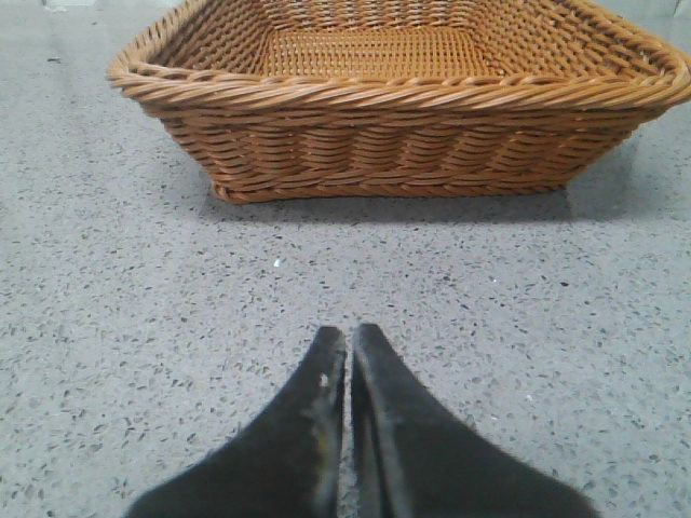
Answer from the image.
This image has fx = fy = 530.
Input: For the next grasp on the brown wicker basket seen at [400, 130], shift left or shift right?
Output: I'm going with right.
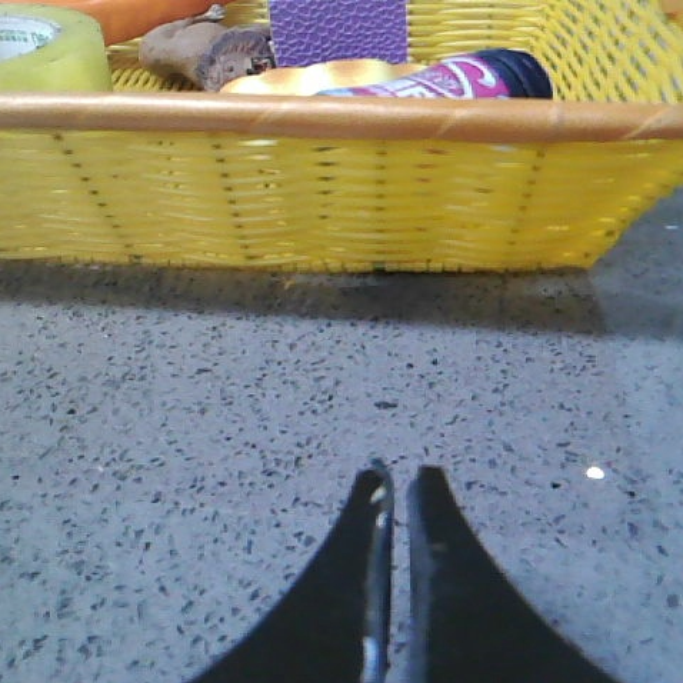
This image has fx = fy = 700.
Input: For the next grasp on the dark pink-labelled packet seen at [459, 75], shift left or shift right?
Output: I'm going with right.
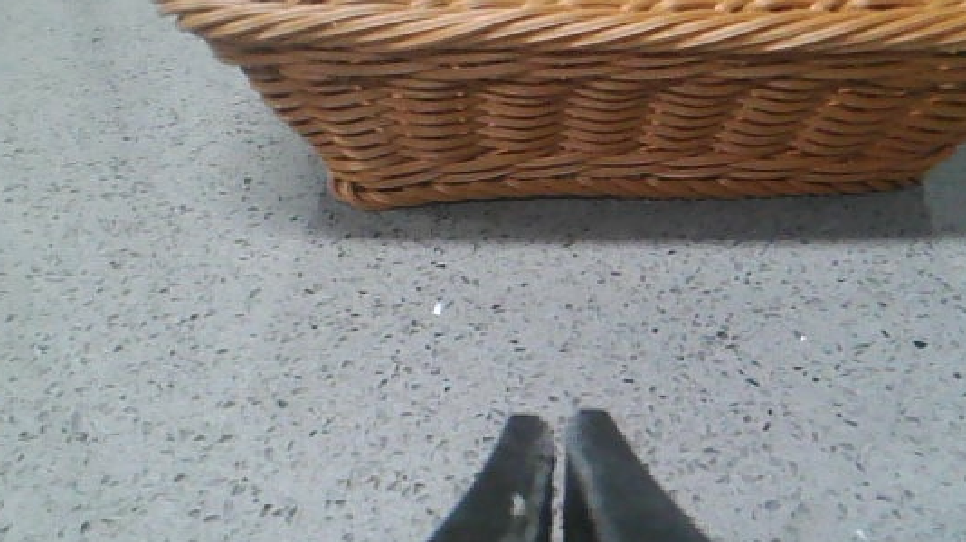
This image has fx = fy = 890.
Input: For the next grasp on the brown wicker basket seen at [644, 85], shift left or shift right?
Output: I'm going with right.
